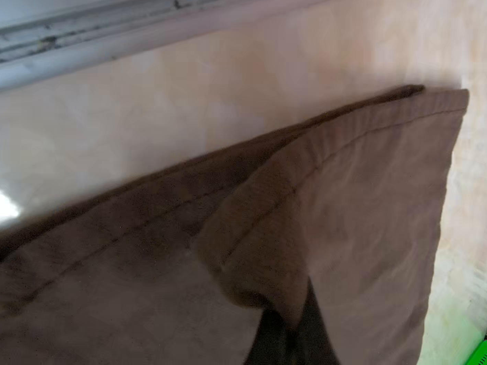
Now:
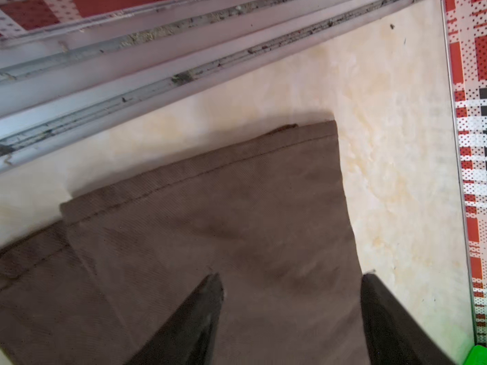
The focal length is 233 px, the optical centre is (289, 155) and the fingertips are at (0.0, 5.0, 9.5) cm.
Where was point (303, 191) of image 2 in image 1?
[413, 178]
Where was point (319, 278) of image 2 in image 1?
[401, 280]
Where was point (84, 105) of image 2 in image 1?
out of view
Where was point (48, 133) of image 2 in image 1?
[50, 43]
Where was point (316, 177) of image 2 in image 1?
[428, 162]
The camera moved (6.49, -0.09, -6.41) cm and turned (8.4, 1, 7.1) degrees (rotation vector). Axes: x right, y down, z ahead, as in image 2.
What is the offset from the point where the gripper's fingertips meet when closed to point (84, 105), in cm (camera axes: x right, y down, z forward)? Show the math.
In image 1: out of view, so can't triangulate
Estimated depth ≈ 15.3 cm
Right of the camera ≈ -13.5 cm
Down from the camera ≈ -3.1 cm
Offset = (right, down, depth) - fingertips = (-13.5, -3.1, 15.3) - (0.0, 5.0, 9.5) = (-13.5, -8.1, 5.8) cm
Between the fingers? no
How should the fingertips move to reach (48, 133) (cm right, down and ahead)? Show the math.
In image 1: (50, 43)
Lens distortion: small, but non-square pixels can throw off triangulation
Estimated depth ≈ 14.5 cm
Right of the camera = (x - centre x) × depth / focal length = (48 - 289) × 14.5 / 233 = -15.0 cm
Down from the camera = (y - centre y) × depth / focal length = (133 - 155) × 14.5 / 233 = -1.4 cm
Offset = (right, down, depth) - fingertips = (-15.0, -1.4, 14.5) - (0.0, 5.0, 9.5) = (-15.0, -6.4, 5.0) cm
Between the fingers? no
